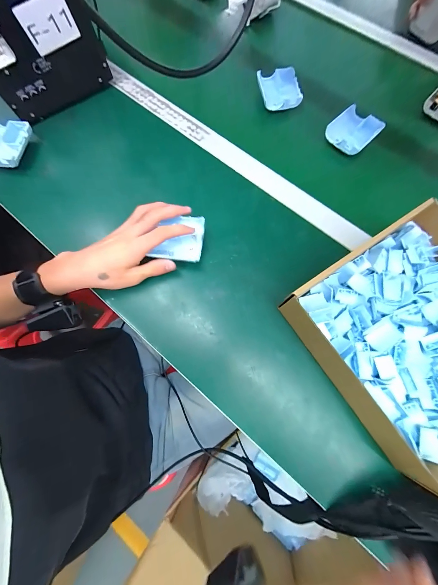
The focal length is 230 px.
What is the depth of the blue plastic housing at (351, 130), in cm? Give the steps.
Endpoints: (371, 114), (336, 149)
Physical size ≈ 8.4 cm
Apparent size = √((371 − 336)² + (149 − 114)²) = 49 px
Depth = focal length × physical size ÷ apparent size = 230 × 8.4 ÷ 49 = 39.4 cm
